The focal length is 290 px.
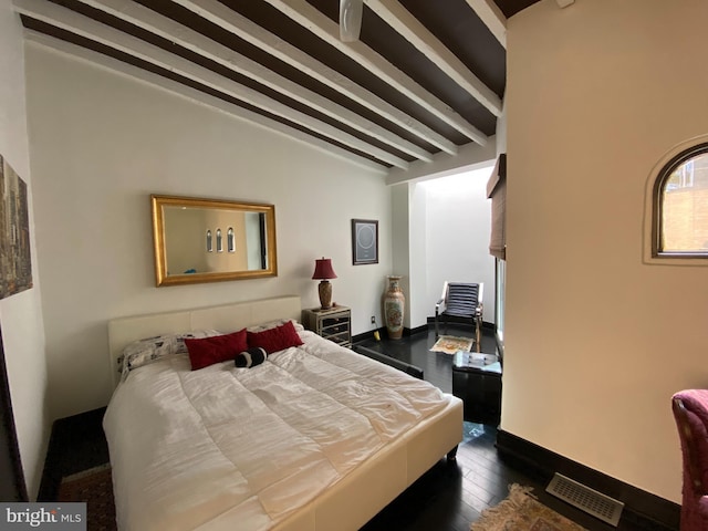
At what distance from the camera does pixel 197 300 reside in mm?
2957

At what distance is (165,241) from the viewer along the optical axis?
8.96 ft

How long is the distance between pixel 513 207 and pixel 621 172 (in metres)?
0.57

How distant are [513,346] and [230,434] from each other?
190 centimetres

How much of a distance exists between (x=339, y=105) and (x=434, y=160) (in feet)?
5.52

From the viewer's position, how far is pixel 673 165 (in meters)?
1.45

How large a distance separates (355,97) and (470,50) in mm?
994

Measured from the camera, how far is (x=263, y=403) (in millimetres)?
1822

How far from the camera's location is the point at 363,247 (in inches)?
176

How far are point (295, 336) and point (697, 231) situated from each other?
9.30 ft

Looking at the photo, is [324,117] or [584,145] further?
[324,117]

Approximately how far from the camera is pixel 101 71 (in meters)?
2.45

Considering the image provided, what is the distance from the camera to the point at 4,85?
1595 mm

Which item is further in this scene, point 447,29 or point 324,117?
point 324,117

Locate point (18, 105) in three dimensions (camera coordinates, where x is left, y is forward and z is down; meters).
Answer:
(2.16, 1.86, -1.03)

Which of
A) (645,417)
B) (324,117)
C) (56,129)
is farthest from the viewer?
(324,117)

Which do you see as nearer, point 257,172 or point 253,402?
point 253,402

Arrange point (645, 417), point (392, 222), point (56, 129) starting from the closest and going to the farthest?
point (645, 417) < point (56, 129) < point (392, 222)

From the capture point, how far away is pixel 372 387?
6.49ft

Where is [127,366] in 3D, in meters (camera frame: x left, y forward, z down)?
(1.79, 2.29, 0.80)

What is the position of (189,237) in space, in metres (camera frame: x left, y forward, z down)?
(1.64, 2.88, -0.28)

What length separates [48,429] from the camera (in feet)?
6.96

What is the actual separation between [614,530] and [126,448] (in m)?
2.53
